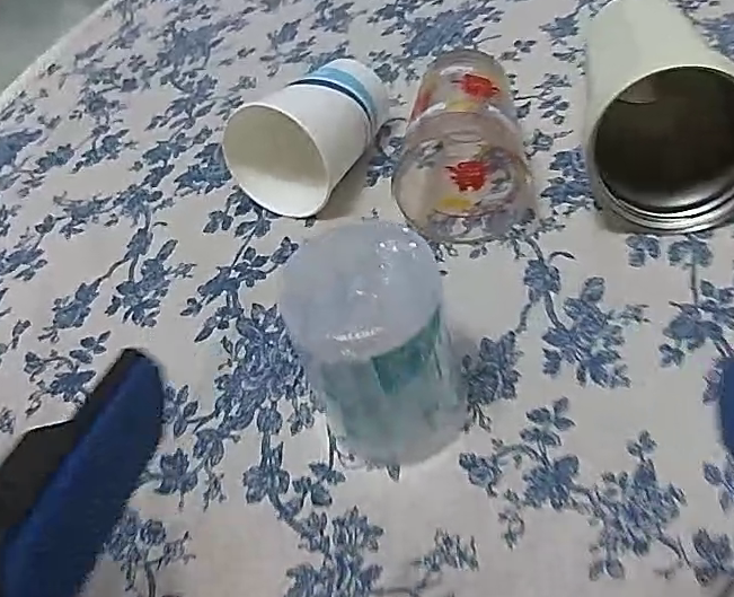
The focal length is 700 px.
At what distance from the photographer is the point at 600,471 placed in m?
0.25

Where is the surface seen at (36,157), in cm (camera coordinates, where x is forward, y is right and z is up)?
(49.5, -26.2, 9.9)

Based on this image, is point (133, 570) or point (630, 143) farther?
point (630, 143)

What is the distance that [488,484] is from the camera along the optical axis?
25.7 cm

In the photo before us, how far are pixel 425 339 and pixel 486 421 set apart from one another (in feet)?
0.23

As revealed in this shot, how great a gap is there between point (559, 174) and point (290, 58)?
0.848 ft

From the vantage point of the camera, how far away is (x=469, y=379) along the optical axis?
0.29 metres

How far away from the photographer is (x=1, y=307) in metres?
0.39

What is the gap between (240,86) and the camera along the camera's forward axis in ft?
1.67

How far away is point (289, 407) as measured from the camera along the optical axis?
30.2 cm

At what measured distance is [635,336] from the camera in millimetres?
285

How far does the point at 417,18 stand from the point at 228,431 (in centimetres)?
38.3

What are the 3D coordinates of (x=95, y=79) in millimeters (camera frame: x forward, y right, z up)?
(575, -251, 187)

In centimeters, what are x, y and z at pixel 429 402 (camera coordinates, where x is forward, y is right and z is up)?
(24.8, 2.2, -3.8)

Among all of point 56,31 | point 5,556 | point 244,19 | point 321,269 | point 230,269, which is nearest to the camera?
point 5,556

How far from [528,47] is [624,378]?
0.952 ft

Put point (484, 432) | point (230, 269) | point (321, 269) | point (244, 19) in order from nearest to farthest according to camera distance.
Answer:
1. point (321, 269)
2. point (484, 432)
3. point (230, 269)
4. point (244, 19)

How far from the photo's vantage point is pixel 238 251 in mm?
377

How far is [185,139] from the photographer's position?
0.47 meters

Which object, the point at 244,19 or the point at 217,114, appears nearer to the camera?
the point at 217,114

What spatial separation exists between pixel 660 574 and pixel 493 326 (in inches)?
5.29

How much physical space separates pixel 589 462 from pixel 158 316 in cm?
22.5

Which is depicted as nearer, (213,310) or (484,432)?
(484,432)
